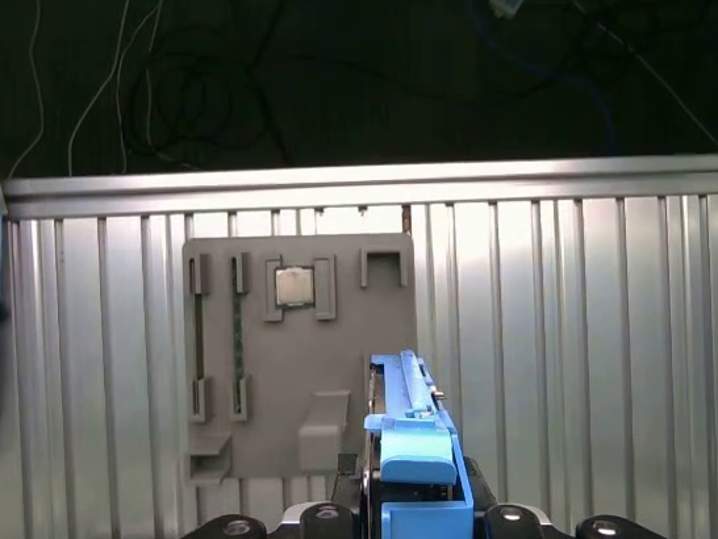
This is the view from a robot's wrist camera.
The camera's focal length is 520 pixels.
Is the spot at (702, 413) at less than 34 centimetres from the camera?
no
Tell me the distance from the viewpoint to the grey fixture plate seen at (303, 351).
46.8 centimetres
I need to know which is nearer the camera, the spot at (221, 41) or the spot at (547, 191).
the spot at (547, 191)
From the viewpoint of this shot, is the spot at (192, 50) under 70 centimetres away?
no
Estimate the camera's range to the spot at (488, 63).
130.8 centimetres
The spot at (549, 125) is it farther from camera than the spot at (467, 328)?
yes
